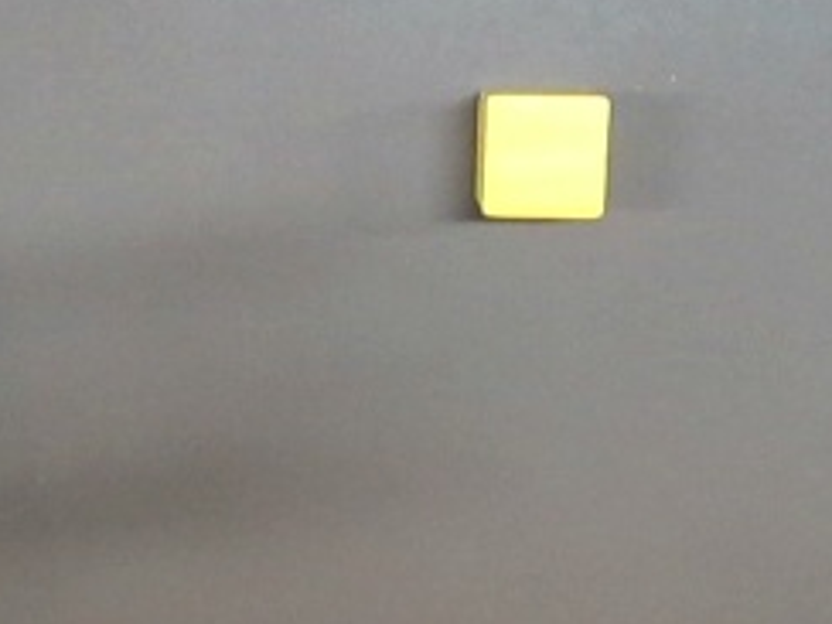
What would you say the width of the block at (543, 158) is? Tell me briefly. I'd put it at 5.4 cm.
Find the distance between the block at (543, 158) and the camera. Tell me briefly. The block at (543, 158) sits about 54.2 cm away.
